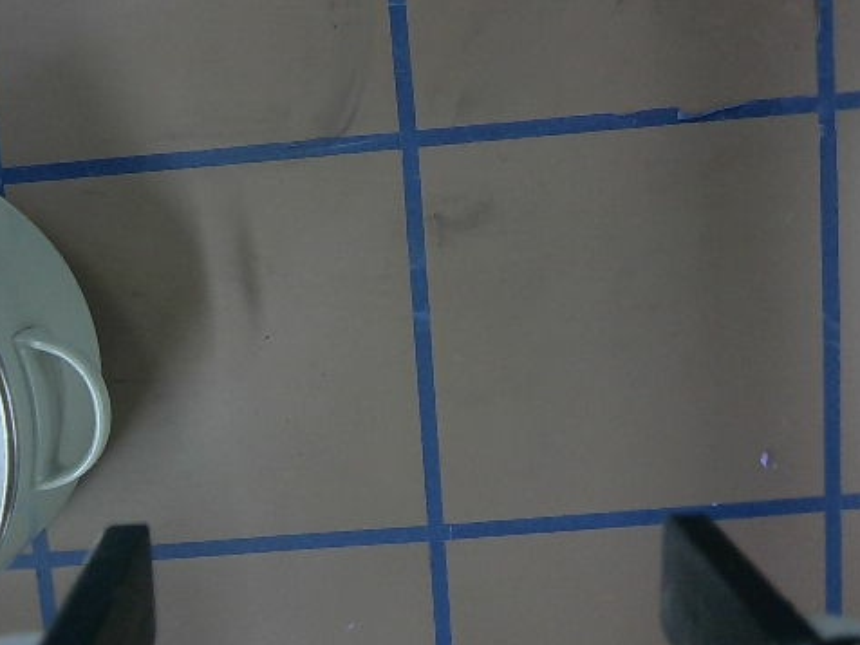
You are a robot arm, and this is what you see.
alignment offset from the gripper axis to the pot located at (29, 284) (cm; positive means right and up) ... -16, +1
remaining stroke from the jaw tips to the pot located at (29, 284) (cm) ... 24
